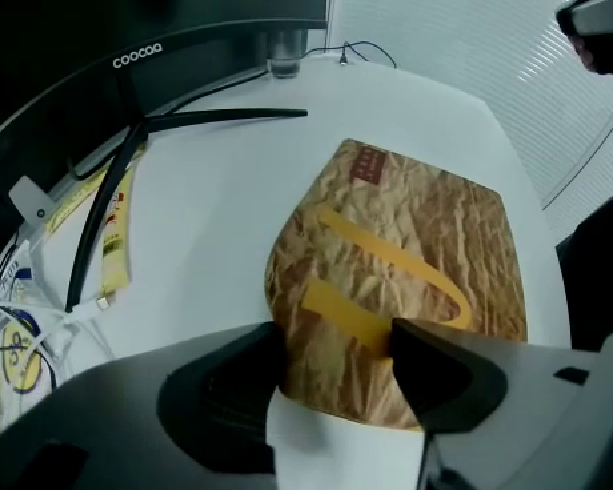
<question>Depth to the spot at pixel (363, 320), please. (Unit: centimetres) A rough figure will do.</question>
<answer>about 12cm</answer>
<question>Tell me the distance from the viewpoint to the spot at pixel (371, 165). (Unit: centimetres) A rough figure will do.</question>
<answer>about 18cm</answer>
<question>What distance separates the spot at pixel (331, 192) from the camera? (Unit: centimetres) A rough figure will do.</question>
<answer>about 16cm</answer>
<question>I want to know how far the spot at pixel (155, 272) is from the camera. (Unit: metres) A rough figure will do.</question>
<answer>about 0.13m</answer>
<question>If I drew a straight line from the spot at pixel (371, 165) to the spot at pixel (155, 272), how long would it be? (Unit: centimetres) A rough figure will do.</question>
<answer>about 20cm</answer>
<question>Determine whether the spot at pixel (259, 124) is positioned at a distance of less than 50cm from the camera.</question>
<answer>yep</answer>
